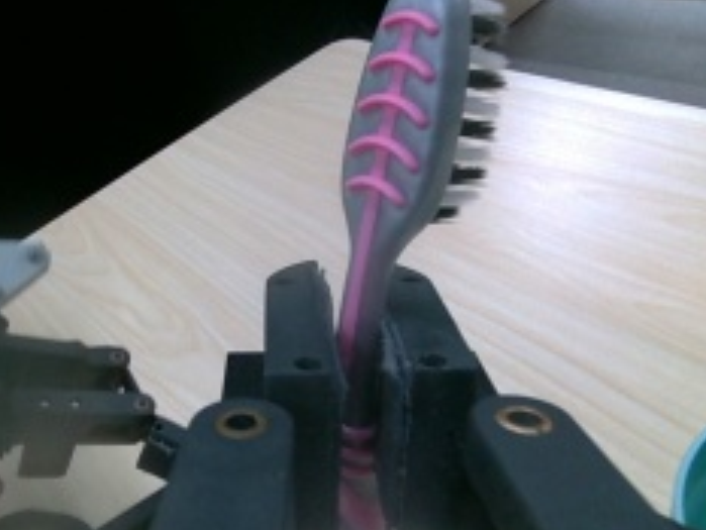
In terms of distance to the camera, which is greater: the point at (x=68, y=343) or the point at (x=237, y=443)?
the point at (x=68, y=343)
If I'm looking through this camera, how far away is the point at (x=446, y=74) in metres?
0.079 m
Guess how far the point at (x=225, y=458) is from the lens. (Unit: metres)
0.062 m
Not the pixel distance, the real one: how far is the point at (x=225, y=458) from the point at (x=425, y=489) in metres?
0.028 m
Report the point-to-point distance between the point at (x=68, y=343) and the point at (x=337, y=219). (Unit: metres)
0.258 m
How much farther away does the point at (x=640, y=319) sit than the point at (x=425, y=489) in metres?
0.264 m
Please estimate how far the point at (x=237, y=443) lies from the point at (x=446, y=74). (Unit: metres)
0.048 m
